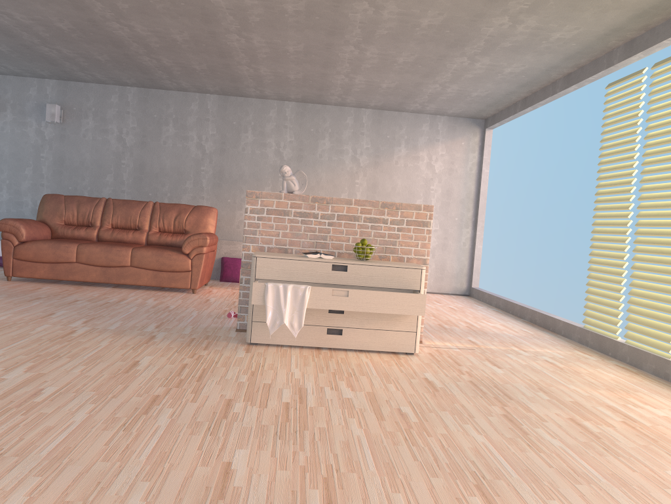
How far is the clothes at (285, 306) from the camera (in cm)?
370.9
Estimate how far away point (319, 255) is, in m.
4.058
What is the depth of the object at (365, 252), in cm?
416.0
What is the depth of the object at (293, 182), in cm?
441.2
